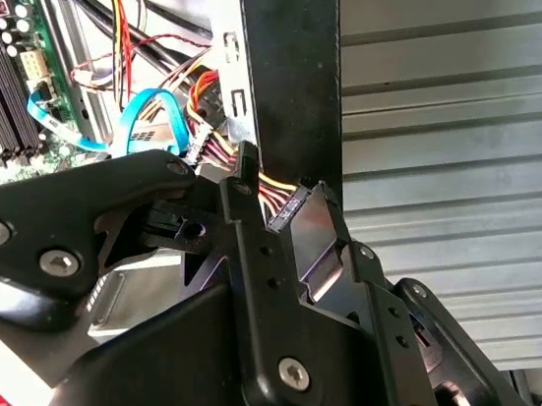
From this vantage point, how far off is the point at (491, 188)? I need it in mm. 384 mm
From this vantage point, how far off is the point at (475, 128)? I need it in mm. 355 mm
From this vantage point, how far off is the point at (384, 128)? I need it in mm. 350 mm
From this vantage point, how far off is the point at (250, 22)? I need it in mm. 145 mm
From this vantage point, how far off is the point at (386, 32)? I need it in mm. 313 mm
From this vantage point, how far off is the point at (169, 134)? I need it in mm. 314 mm
